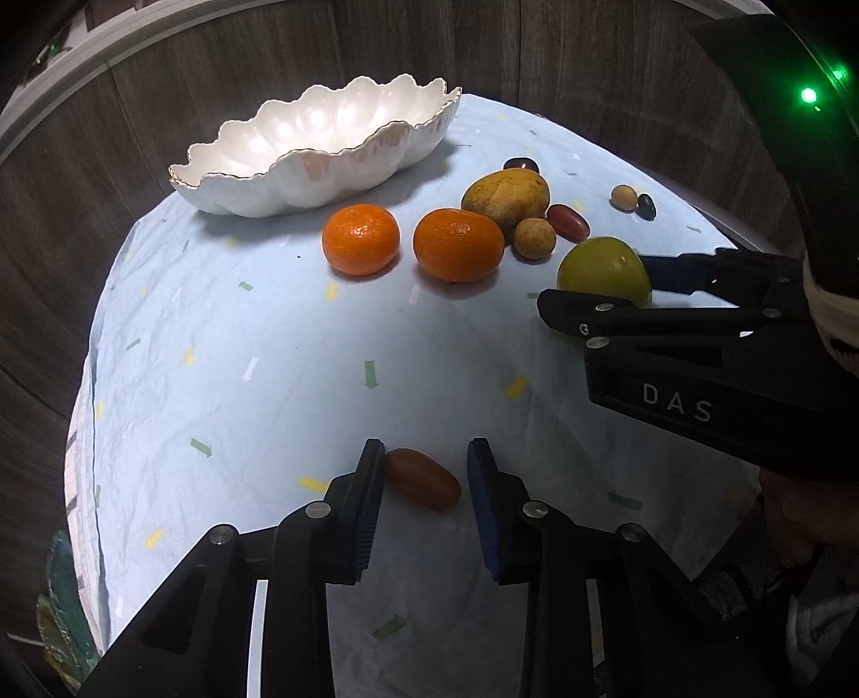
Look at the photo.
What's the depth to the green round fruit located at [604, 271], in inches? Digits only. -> 4.8
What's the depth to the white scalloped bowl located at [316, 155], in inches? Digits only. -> 6.3
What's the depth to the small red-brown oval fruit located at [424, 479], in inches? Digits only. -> 4.4
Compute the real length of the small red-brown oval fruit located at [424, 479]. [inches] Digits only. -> 1.2
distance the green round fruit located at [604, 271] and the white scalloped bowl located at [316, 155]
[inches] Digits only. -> 6.6
